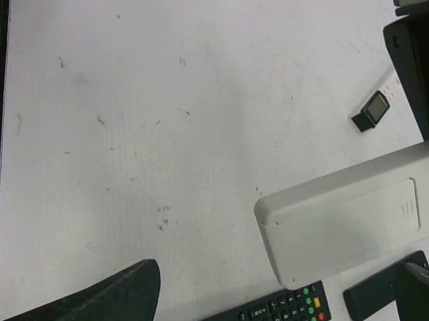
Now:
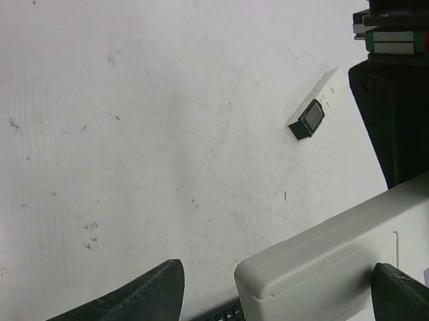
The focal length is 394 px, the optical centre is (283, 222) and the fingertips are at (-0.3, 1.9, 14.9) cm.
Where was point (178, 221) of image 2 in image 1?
[243, 207]
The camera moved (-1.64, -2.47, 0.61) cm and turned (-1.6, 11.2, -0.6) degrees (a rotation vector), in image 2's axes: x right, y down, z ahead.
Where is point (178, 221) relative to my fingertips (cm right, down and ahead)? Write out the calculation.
Same point in image 1: (243, 207)
Lens distortion: small
Corrected for the turn = (243, 207) rotated by (1.6, -11.2, 0.6) degrees = (163, 194)
Parallax in y = 194 − 221 = -27 px
Pixels from centre = 194 − 222 = -28 px
Depth = (focal length × move down − pixels from centre × move ahead) / parallax = (394 × (-2.47) − (-28) × 0.61) / (-27) = (-973.18 − (-17.08)) / (-27) = -956.1 / (-27) = 35.4 cm
Right of the camera = (x − centre x) × depth / focal length = (178 − 283) × 35.4 / 394 = -9.4 cm
Down from the camera = (y − centre y) × depth / focal length = (221 − 222) × 35.4 / 394 = -0.1 cm
From the fingertips = (right, down, depth) − fingertips = (-9.4, -0.1, 35.4) − (-0.3, 1.9, 14.9) = (-9.1, -2.0, 20.5) cm
Between the fingers? no
